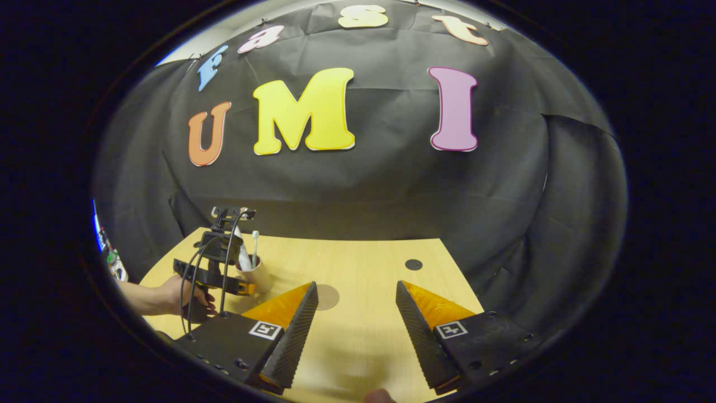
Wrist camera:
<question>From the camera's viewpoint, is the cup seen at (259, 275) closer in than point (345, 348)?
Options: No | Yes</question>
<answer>No</answer>
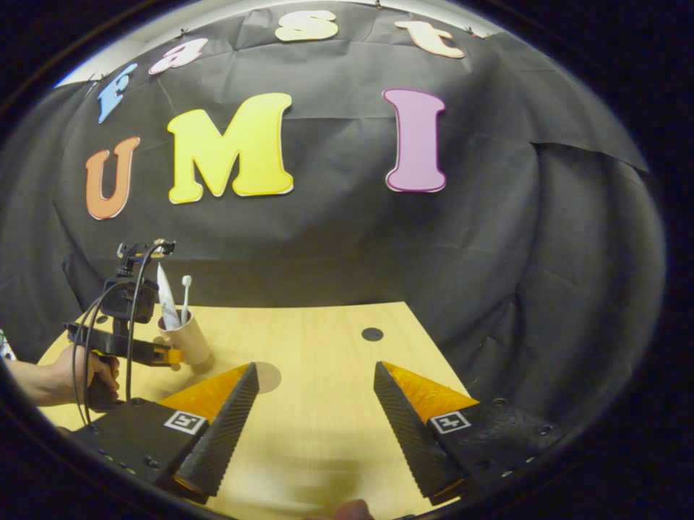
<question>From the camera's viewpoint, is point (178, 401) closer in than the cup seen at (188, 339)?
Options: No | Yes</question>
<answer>Yes</answer>
